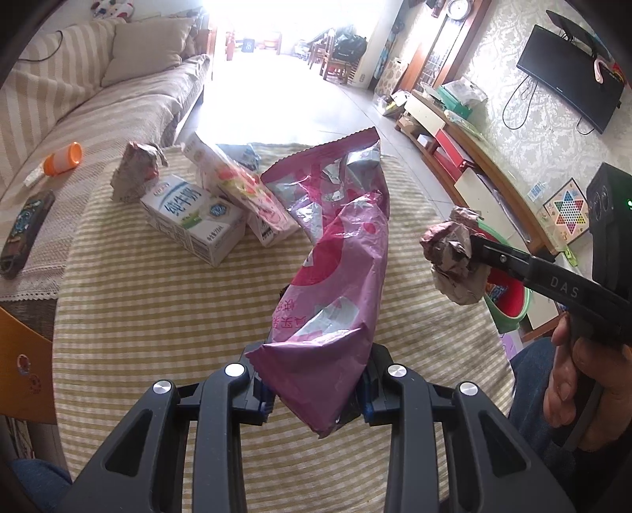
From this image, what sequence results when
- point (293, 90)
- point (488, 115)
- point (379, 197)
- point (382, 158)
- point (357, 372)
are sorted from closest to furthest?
point (357, 372) → point (379, 197) → point (382, 158) → point (488, 115) → point (293, 90)

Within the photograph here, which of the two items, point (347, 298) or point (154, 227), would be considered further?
point (154, 227)

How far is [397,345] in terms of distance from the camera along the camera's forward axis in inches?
8.92

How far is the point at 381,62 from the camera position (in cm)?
212.8

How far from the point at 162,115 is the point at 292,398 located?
0.819 m

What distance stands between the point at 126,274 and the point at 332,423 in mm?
234

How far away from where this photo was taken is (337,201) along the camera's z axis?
11.0 cm

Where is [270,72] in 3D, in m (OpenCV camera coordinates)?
(-0.521, -2.202, 2.081)

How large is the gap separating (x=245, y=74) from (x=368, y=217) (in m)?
2.822

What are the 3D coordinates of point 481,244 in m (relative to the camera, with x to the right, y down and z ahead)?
(0.126, -0.016, 0.155)

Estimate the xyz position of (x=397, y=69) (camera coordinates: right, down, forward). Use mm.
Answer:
(911, -2200, 1944)

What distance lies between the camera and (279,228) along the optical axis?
209 mm

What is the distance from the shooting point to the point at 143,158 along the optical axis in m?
0.204

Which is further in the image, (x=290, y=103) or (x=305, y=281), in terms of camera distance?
(x=290, y=103)

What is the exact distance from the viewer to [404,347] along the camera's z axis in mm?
228

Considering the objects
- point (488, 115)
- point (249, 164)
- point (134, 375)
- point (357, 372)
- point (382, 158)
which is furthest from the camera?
point (488, 115)

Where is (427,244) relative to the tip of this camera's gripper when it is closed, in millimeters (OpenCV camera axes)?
(89, -52, 50)

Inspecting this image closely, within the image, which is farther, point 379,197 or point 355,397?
point 379,197

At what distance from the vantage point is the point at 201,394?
6.9cm

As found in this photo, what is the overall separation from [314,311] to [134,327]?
0.614ft

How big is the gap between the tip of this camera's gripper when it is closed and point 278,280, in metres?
0.111

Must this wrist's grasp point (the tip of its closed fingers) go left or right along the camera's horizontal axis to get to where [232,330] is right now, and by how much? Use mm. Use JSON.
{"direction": "left", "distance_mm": 72}

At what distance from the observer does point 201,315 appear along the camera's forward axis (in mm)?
195

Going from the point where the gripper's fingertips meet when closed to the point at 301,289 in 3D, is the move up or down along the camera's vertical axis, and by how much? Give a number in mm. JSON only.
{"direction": "up", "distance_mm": 26}

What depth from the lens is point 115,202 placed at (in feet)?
0.749

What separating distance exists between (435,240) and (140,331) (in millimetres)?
262

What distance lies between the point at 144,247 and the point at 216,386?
216 mm
